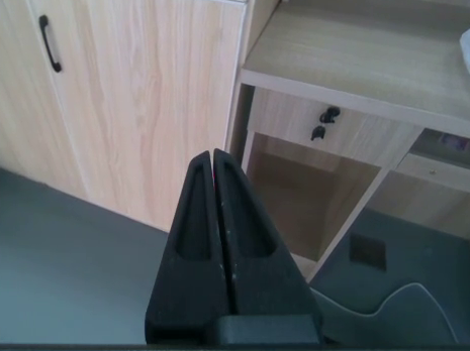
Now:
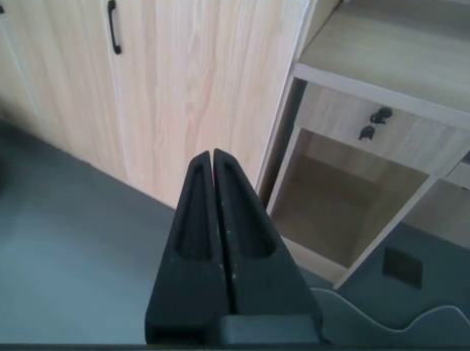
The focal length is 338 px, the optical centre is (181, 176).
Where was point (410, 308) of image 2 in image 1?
[379, 291]
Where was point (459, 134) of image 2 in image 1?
[404, 127]
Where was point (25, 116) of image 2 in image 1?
out of view
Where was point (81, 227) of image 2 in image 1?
[43, 254]
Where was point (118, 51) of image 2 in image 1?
[58, 69]
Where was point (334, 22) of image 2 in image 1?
[275, 23]
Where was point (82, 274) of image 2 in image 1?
[49, 305]
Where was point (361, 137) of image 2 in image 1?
[313, 137]
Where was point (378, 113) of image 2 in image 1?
[327, 113]
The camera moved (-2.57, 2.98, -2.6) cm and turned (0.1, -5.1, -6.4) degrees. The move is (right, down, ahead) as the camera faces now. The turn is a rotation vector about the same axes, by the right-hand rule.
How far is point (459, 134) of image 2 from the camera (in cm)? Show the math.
In image 1: (404, 127)
Lens distortion: small
Corrected for the turn = (404, 127) rotated by (-0.1, 5.1, 6.4) degrees = (454, 153)
Disparity in y = 153 - 134 = 19 px
Pixels from centre = 153 - 176 = -23 px
Depth = (focal length · move down - pixels from centre · move ahead) / disparity = (338 · 2.98 - (-23) · (-2.6)) / 19 = (1007.24 - 59.8) / 19 = 947.44 / 19 = 49.9 cm
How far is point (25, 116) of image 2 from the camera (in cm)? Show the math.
In image 1: out of view, so can't triangulate
Depth by eye ≈ 113.9 cm
